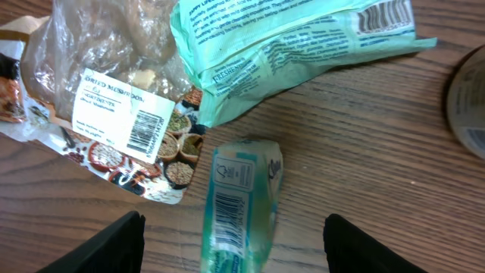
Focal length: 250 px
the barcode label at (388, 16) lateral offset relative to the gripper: Right: 7 cm
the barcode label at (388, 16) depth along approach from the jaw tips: 6 cm
